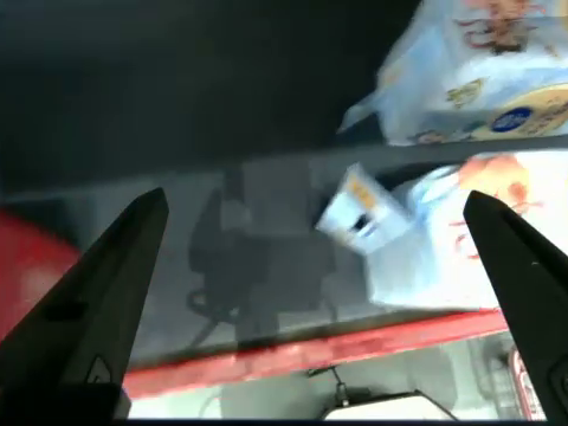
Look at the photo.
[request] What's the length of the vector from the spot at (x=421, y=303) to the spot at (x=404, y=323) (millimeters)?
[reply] 67 millimeters
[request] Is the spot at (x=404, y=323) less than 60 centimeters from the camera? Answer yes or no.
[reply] Yes
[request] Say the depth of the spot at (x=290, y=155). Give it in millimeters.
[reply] 310 millimeters
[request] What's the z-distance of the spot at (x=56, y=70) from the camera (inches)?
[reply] 12.7 inches
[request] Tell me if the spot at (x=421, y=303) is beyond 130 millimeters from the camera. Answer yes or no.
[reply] Yes
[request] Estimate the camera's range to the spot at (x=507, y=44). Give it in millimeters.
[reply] 223 millimeters
